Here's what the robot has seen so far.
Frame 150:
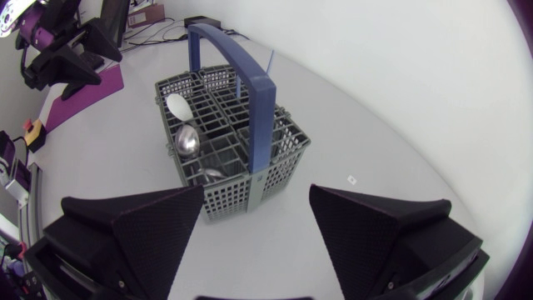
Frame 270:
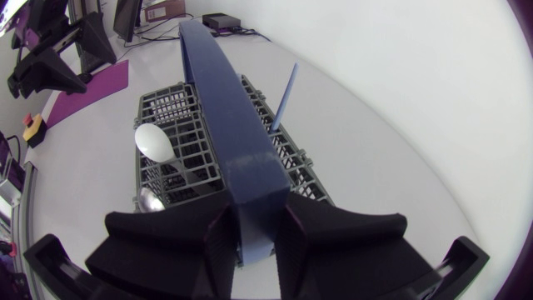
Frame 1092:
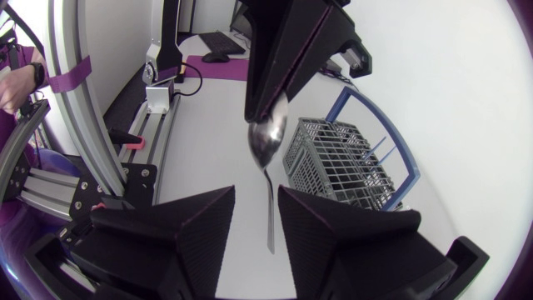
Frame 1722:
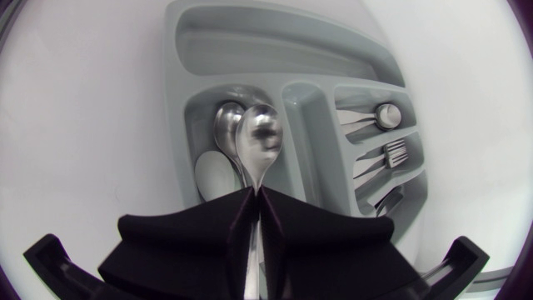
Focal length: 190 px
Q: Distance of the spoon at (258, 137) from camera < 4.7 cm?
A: no
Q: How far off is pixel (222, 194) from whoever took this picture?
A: 12 cm
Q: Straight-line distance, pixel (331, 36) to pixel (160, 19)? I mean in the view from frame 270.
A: 186 cm
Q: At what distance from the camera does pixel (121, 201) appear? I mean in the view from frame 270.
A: 23 cm
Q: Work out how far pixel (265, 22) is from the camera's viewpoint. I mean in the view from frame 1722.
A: 16 cm
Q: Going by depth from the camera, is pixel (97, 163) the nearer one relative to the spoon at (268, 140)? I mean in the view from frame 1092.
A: no
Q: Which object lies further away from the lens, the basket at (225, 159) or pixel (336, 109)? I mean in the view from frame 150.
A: pixel (336, 109)
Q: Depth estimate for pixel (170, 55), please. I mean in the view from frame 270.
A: 57 cm
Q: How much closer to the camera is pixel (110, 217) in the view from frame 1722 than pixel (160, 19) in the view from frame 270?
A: 139 cm
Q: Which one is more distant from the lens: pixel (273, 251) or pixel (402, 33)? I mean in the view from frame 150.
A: pixel (402, 33)
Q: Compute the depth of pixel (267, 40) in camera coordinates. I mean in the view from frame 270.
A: 72 cm
